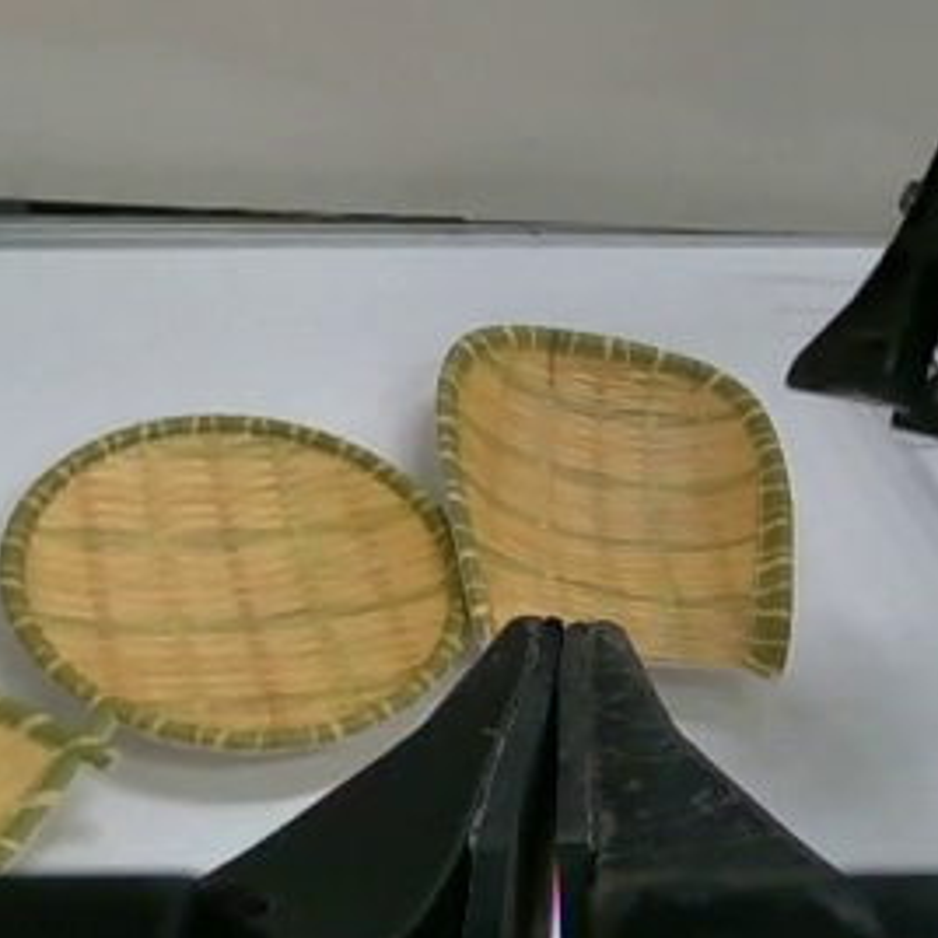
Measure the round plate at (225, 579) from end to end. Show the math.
True span ~ 16.9 cm
Edge pixels: (1, 584), (453, 584)
Apparent span = 453 - 1 = 452 px
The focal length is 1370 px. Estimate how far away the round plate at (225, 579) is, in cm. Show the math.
Depth = focal length * true span / apparent span = 1370 * 16.9 / 452 = 51.2 cm
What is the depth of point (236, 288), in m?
0.696
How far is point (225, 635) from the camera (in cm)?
51.7
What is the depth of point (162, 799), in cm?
46.7
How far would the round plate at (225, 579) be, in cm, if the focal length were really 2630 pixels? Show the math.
Depth = focal length * true span / apparent span = 2630 * 16.9 / 452 = 98.3 cm
